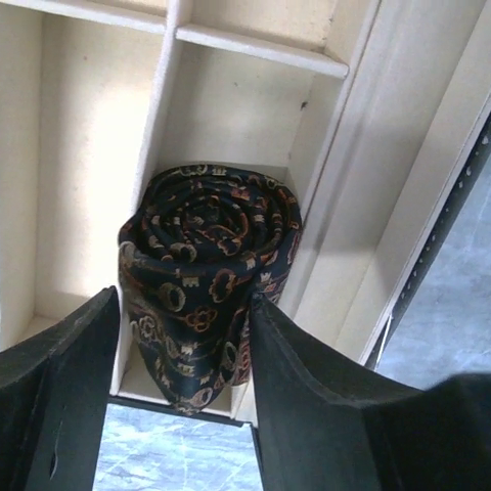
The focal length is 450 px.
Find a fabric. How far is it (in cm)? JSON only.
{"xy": [211, 232], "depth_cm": 15.5}
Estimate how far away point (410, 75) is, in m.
0.14
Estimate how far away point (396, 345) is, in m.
0.25
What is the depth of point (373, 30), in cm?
13.4
